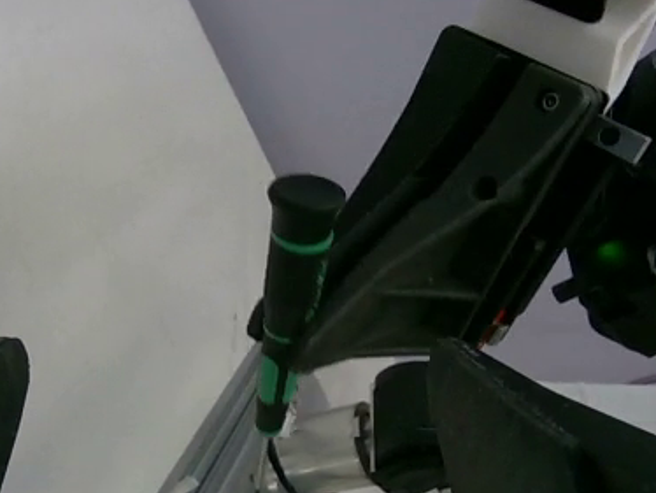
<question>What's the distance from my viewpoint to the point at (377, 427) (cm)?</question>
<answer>approx. 49.4 centimetres</answer>
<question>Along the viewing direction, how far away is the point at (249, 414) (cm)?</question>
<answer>approx. 54.5 centimetres</answer>
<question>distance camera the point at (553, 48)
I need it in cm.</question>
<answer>approx. 23.4 centimetres</answer>
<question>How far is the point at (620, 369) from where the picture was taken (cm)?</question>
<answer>approx. 79.1 centimetres</answer>
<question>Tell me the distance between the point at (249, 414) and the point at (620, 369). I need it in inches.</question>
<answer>approx. 18.0 inches</answer>
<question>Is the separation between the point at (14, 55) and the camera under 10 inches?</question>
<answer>nope</answer>
